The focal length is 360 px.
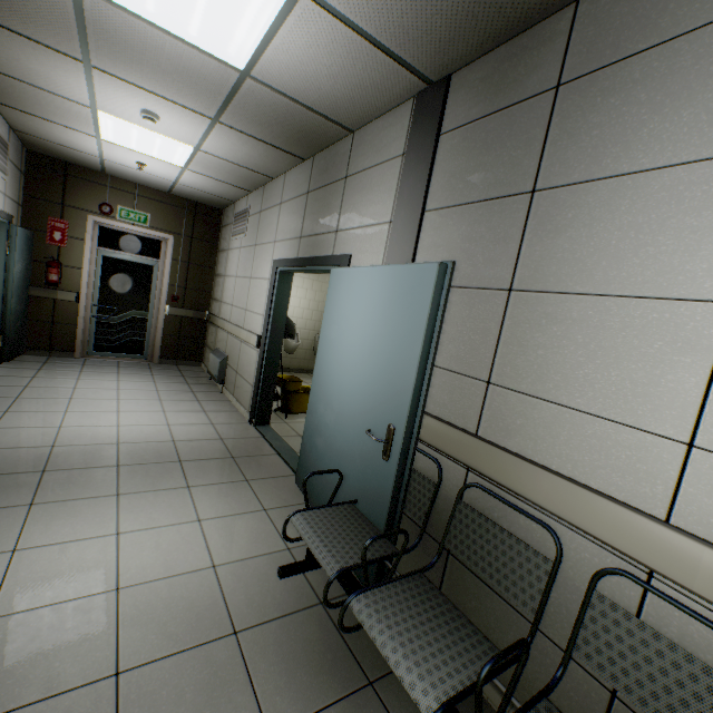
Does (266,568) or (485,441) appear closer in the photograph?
(485,441)

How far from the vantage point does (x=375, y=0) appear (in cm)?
184

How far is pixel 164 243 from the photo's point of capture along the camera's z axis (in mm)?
6965

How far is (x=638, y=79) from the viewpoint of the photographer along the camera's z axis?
4.69 feet

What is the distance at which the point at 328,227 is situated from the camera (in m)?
3.49

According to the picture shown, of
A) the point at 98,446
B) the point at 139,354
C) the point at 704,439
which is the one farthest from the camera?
the point at 139,354

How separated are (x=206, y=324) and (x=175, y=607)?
642cm

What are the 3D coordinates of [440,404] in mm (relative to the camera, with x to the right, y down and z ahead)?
(502, 289, 2127)

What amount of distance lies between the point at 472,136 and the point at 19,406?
5.21 meters

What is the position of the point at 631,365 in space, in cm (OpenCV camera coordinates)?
(105, 4, 137)

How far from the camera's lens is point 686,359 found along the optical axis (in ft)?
4.06

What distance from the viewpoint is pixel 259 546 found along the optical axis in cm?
247

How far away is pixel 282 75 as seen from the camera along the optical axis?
2588 mm

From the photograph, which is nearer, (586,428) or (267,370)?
(586,428)

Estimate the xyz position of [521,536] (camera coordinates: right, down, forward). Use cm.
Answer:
(77, 84, 166)

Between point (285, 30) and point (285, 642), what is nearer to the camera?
point (285, 642)

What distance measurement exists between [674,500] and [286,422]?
174 inches

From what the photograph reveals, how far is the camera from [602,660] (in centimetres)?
128

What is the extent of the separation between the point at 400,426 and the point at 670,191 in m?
1.56

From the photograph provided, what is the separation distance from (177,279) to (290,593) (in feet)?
21.6

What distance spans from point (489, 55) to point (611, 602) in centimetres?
274

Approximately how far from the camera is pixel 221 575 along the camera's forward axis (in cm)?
216

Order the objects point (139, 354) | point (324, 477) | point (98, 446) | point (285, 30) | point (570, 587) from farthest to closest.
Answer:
point (139, 354)
point (98, 446)
point (324, 477)
point (285, 30)
point (570, 587)
